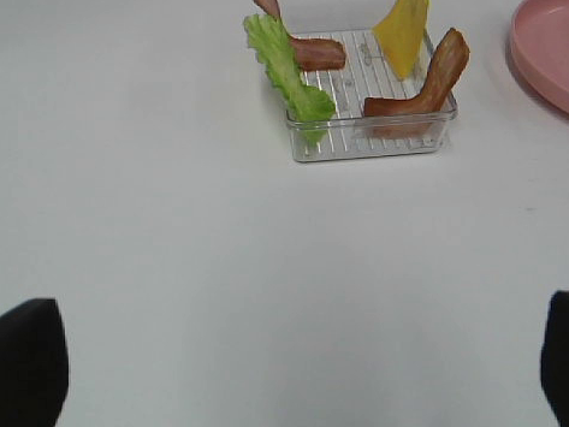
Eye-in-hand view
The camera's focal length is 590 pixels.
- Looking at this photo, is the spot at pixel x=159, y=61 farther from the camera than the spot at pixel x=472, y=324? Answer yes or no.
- Yes.
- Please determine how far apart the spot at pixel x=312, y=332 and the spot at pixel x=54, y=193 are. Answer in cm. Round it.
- 23 centimetres.
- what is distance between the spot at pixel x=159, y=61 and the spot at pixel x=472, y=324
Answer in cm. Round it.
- 36 centimetres.
